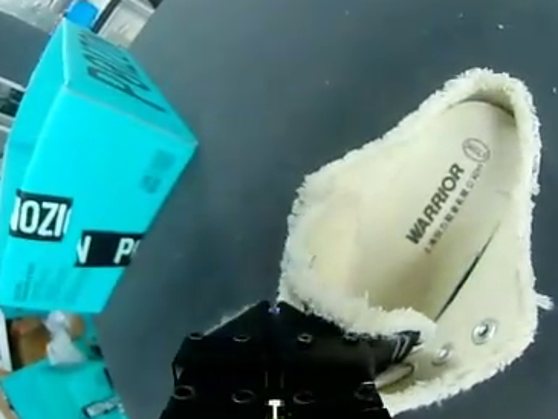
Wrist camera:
> Need the farther of the surface at [75, 242] and the surface at [3, 185] from the camera.
From the camera's viewpoint, the farther of the surface at [75, 242] and the surface at [3, 185] is the surface at [3, 185].
> Depth estimate for the surface at [115, 61], please. (Unit: cm)
The distance between the camera and the surface at [115, 61] comes out to 36.8 cm.
> Camera-wise, the surface at [178, 326] or the surface at [457, 68], which is closer?
Between the surface at [178, 326] and the surface at [457, 68], the one more in the foreground is the surface at [457, 68].
> How far away from the viewer does the surface at [519, 123] sit in cm?
The camera sees the surface at [519, 123] at a depth of 12.5 cm.
